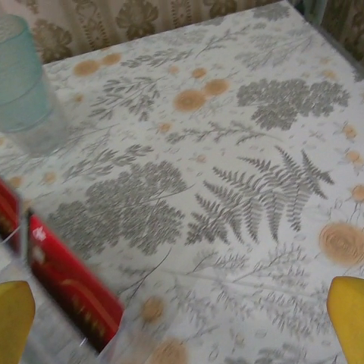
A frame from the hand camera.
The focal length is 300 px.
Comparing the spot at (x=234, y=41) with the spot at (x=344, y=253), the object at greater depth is the spot at (x=234, y=41).
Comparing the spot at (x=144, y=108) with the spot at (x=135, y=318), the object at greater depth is the spot at (x=144, y=108).
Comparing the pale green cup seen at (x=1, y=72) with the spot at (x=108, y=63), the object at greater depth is the spot at (x=108, y=63).
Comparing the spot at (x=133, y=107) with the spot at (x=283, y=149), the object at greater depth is the spot at (x=133, y=107).
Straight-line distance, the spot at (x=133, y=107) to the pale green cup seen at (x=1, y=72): 6.2 inches.
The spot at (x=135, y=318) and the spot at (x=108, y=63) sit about 14.2 inches from each other.
